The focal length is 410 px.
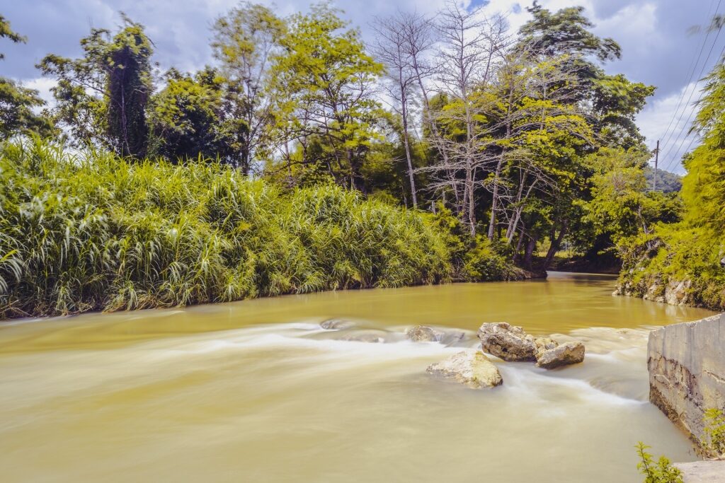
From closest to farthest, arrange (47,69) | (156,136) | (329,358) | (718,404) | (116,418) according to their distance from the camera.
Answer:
(718,404)
(116,418)
(329,358)
(156,136)
(47,69)

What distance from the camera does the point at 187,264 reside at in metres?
6.61

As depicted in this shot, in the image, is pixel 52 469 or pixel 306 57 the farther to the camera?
pixel 306 57

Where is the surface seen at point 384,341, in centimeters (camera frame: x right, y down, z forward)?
(22, 98, 402)

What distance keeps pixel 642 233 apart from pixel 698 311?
3.73 meters

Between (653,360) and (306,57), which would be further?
(306,57)

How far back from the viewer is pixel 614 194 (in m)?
10.6

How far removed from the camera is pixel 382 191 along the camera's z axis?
1698 cm

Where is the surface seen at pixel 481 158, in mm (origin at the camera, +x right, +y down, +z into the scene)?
(4068, -2824, 14008)

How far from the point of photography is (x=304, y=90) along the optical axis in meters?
15.5

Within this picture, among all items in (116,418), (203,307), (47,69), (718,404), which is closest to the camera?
(718,404)

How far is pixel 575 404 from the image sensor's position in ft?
7.77

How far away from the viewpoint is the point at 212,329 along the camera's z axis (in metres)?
4.61

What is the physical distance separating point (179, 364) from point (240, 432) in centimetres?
147

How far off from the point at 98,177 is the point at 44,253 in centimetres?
189

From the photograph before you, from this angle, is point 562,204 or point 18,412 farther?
point 562,204

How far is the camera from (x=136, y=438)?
1.93 meters

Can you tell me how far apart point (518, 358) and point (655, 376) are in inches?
38.9

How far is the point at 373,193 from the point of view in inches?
667

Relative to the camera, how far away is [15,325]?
4766mm

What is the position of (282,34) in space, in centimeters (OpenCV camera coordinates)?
(-315, -813, 1609)

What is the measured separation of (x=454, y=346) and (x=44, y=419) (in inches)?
116

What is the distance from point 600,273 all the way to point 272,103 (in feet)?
57.8
